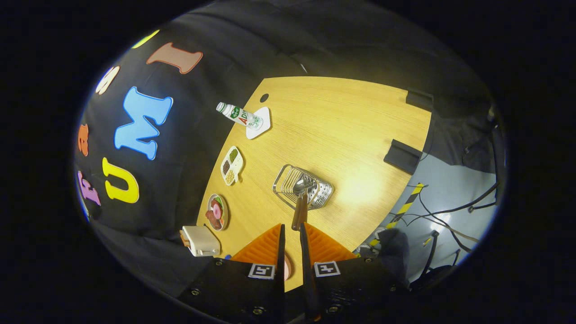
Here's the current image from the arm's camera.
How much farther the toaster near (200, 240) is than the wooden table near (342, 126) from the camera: 0.180 meters.
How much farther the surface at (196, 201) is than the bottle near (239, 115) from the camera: 0.314 meters.
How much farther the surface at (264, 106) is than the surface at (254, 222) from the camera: 0.146 meters.
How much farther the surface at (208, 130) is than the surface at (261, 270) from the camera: 0.625 meters.
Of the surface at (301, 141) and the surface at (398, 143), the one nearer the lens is the surface at (398, 143).
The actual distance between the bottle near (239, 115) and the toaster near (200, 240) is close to 0.683 meters.
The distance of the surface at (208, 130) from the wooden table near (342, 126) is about 0.681 meters.
